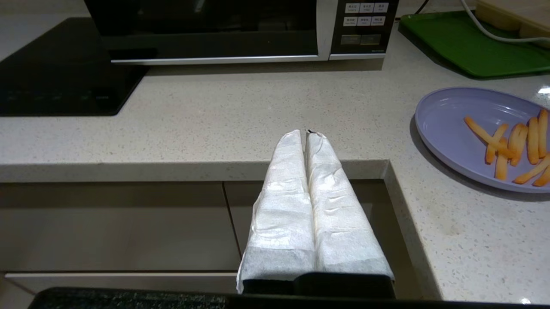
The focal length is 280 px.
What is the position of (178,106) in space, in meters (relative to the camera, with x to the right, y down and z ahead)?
(-0.156, -0.078, 0.437)

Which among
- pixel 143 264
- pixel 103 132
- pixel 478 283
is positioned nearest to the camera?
pixel 478 283

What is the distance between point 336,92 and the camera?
1.461 feet

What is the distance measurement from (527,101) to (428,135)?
6.53 inches

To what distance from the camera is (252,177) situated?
1.183 ft

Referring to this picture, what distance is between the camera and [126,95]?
45.6cm

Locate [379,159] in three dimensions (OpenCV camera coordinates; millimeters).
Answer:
(126, 5, 342)

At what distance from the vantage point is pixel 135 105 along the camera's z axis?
0.443 m

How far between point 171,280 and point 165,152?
15.45 inches

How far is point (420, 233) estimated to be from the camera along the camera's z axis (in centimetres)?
27.7

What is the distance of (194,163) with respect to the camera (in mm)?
352

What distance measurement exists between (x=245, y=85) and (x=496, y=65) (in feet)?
1.437

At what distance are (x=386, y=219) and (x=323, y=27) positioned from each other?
30.4cm

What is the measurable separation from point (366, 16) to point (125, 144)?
397 mm

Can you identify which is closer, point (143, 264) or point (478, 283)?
point (478, 283)

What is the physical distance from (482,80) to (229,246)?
1.748 feet

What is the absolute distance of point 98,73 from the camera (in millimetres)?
513

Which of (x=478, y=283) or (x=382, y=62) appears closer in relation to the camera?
(x=478, y=283)

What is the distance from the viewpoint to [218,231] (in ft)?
1.583

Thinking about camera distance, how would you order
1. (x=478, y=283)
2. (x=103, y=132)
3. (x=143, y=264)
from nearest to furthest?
1. (x=478, y=283)
2. (x=103, y=132)
3. (x=143, y=264)

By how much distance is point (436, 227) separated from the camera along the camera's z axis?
281mm

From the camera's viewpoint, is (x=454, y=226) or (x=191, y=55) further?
(x=191, y=55)

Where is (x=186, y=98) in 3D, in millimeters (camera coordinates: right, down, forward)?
(-148, -92, 449)
